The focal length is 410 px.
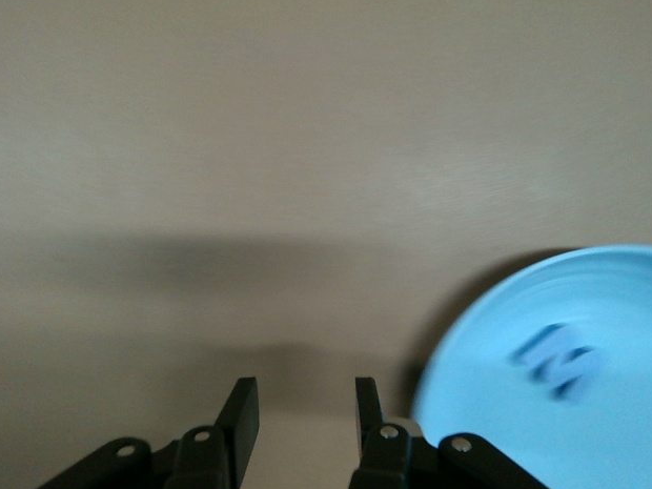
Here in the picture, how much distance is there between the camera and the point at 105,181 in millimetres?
227

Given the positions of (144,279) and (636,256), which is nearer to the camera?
(636,256)

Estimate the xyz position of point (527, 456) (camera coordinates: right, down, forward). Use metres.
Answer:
(0.109, 0.115, 0.216)

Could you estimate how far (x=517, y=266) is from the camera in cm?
22.0

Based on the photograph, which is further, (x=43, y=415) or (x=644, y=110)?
(x=43, y=415)

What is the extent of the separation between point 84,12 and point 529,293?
28.3 cm

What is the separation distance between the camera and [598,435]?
21.5cm

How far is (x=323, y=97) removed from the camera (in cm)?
22.1

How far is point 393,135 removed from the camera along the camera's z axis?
0.22 meters

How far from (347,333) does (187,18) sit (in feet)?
0.63

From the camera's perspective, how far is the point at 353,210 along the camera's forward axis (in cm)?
22.3

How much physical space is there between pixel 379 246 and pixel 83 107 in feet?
0.59

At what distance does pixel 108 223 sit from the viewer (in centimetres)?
22.8

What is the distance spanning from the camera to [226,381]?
22.9 centimetres

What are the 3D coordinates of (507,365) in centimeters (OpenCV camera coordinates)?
(9.7, 6.5, 21.5)

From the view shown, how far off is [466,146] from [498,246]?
5.7 centimetres

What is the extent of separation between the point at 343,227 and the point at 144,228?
0.362 feet

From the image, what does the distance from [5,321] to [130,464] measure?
18.7 cm

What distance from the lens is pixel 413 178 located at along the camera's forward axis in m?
0.22

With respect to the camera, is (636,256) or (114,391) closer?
(636,256)

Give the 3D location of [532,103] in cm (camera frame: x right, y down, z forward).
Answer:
(11.1, -7.6, 21.6)
